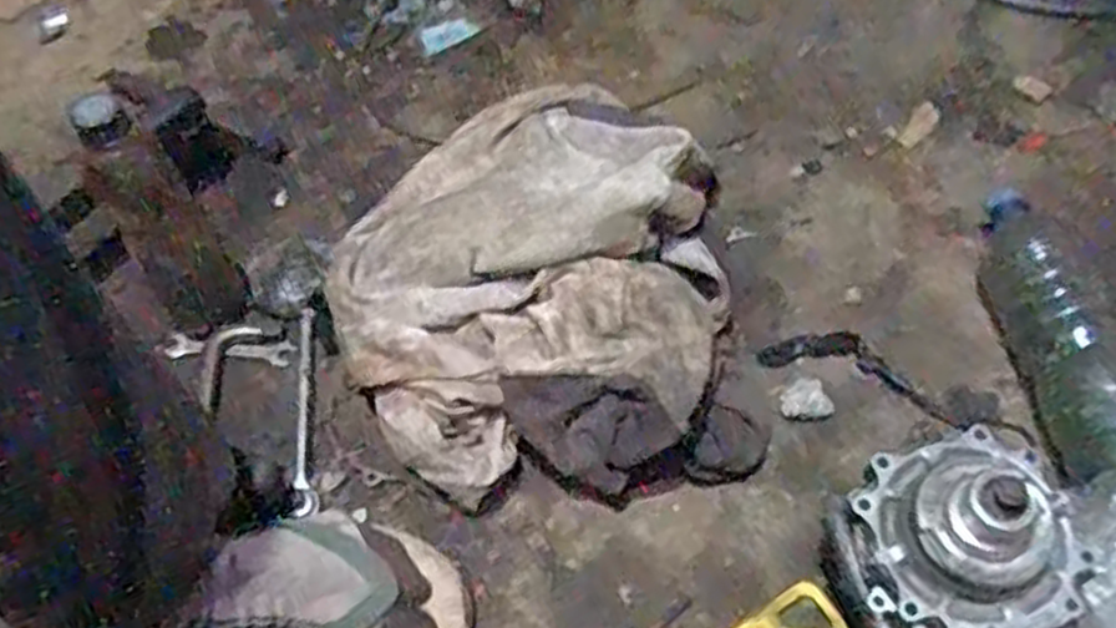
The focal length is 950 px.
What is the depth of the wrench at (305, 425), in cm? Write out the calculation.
Edge pixels: (307, 307), (306, 514)
Real size across the view ≈ 16.4 cm
Size in the image = √((307 - 306)² + (514 - 307)²) = 207 px
Distance = focal length × real size / size in the image = 950 × 16.4 / 207 = 75.3 cm
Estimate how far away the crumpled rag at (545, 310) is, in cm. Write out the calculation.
Edge pixels: (533, 88), (609, 495)
Real size across the view ≈ 33.1 cm
Size in the image = √((609 - 533)² + (495 - 88)²) = 414 px
Distance = focal length × real size / size in the image = 950 × 33.1 / 414 = 76.0 cm
